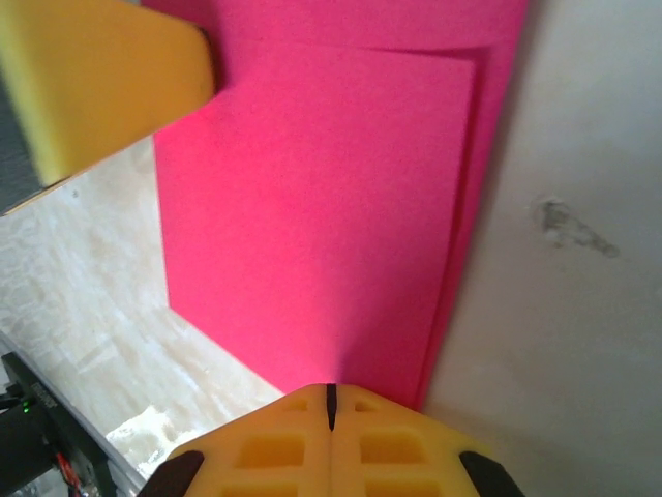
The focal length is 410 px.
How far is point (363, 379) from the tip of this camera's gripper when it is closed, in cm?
0.9

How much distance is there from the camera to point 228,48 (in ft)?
0.283

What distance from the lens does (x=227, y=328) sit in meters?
0.125

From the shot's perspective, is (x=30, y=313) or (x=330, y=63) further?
(x=30, y=313)

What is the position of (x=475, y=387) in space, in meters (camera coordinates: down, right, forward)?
(0.025, 0.027, 0.077)

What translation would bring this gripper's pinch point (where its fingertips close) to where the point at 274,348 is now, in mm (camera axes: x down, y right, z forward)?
(-9, -16, 19)

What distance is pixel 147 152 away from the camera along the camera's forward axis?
122 mm

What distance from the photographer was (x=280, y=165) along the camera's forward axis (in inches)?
3.48

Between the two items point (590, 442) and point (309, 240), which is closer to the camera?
point (590, 442)

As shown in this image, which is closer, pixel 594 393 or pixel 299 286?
pixel 594 393

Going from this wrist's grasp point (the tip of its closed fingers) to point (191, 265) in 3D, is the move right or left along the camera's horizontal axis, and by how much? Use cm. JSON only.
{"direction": "left", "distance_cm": 4.4}

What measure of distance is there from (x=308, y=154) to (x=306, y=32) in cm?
2.2

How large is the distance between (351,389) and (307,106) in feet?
0.192

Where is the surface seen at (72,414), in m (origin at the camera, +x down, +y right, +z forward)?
(0.127, -0.203, 0.316)

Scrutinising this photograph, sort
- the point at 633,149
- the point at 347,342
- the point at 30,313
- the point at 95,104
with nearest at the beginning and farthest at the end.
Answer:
the point at 633,149, the point at 95,104, the point at 347,342, the point at 30,313

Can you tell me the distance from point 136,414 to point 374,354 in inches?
7.06

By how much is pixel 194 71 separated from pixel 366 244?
0.166 feet

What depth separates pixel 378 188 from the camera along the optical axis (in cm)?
7.5

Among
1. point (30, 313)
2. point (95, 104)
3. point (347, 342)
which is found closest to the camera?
point (95, 104)

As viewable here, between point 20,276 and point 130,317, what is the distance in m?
0.167

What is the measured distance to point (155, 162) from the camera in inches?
4.73

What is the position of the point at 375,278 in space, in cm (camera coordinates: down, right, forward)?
(0.5, 0.9, 8.2)

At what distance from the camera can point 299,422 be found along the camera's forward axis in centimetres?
7.2

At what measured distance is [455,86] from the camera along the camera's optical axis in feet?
0.199

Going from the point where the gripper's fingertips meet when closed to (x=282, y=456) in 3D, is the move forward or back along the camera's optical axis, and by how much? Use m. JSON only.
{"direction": "back", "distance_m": 0.021}

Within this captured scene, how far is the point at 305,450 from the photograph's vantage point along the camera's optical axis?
64 mm

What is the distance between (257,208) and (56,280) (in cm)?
18.9
